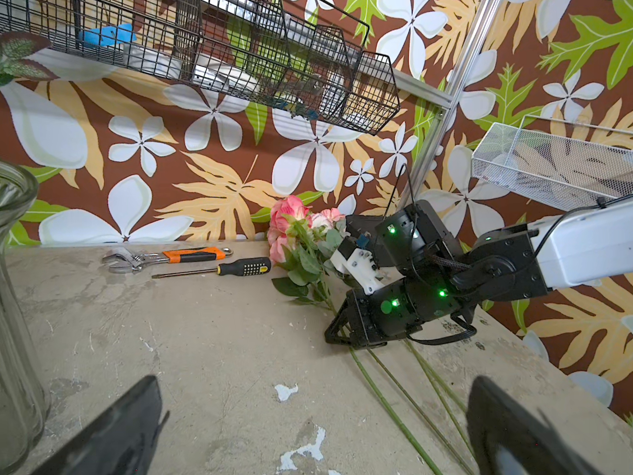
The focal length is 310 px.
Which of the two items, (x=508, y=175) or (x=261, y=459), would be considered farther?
(x=508, y=175)

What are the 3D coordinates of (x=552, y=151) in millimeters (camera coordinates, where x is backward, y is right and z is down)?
(-653, 503, -173)

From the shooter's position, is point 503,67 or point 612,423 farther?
point 503,67

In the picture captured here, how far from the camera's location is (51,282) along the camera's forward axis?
0.41 meters

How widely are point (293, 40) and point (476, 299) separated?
1.518ft

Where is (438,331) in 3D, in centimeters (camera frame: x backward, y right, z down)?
(-59.3, 22.9, 16.5)

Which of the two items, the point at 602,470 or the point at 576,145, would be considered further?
the point at 576,145

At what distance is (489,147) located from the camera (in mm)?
671

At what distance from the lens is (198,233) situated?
2.067 ft

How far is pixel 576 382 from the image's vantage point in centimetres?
64.9

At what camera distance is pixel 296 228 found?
562 millimetres

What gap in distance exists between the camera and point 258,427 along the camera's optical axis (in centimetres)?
33.8

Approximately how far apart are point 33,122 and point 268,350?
0.43 meters

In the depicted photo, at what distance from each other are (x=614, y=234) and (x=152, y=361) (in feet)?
1.54

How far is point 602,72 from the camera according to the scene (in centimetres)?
58.3

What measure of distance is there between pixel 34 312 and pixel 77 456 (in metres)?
0.41

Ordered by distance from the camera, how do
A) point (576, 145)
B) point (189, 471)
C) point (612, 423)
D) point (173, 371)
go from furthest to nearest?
point (576, 145)
point (612, 423)
point (173, 371)
point (189, 471)

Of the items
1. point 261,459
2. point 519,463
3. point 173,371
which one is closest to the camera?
point 519,463

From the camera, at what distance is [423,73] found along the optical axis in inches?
29.28

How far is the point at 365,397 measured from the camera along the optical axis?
41.4cm

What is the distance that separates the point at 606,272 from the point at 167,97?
58.4cm

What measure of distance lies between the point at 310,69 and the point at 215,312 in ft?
1.45

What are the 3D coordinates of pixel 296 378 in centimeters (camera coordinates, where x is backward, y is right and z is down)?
(-40.5, -2.6, 16.8)
